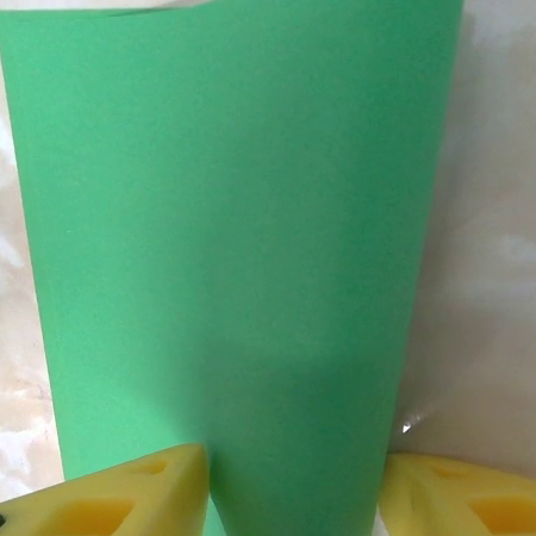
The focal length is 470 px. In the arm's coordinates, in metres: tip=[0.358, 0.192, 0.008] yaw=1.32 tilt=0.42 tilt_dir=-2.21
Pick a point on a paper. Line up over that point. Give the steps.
Paper: pixel (229, 236)
Going straight down, the gripper lands at: (303, 465)
Error right in the image ~ -0.012 m
Error up in the image ~ 0.046 m
Image right, in the arm's axes = (cos(yaw), sin(yaw)) = (cos(1.32), sin(1.32)) = (0.248, 0.969)
Image up, in the arm's axes = (-sin(yaw), cos(yaw)) = (-0.969, 0.248)
Move = error right * image right + error up * image up = -0.012 * (0.248, 0.969) + 0.046 * (-0.969, 0.248) = (-0.048, 0.000) m
Goal = tip + move = (0.358, 0.192) + (-0.048, 0.000) = (0.310, 0.192) m
Distance to move = sqrt((-0.048)**2 + 0.000**2) = 0.048 m
Lined up to begin with (within 0.02 m)? 0.048 >= 0.02, so no
